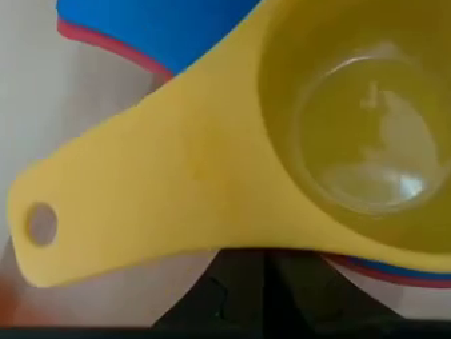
Fingertips: closer than 130 millimeters to the yellow cup located at (x=382, y=124)? (yes/no)
Answer: Yes.
Measure the sideways offset of the yellow handle located at (x=222, y=210) from the jaws. [mm]
Answer: left by 10
In the wrist camera, up or down from the end effector centerline, how far is the yellow handle located at (x=222, y=210), in mm?
Answer: up by 17
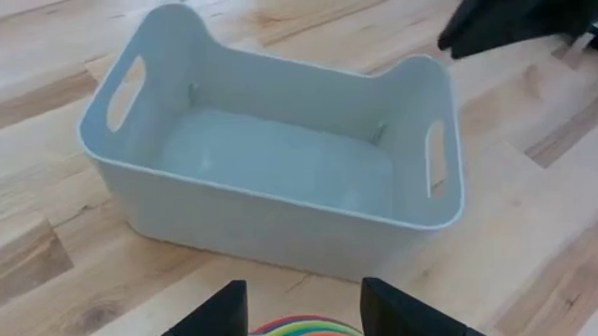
Fingertips: closer than 320 millimeters to the basket located at (x=276, y=161)? (yes/no)
Answer: Yes.
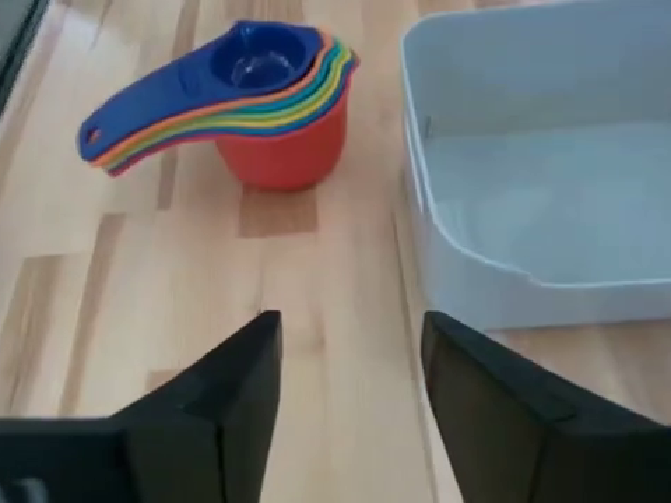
Fingertips: closer than 300 millimeters to the silvery rectangular basket located at (x=586, y=182)? (yes/no)
Answer: Yes.
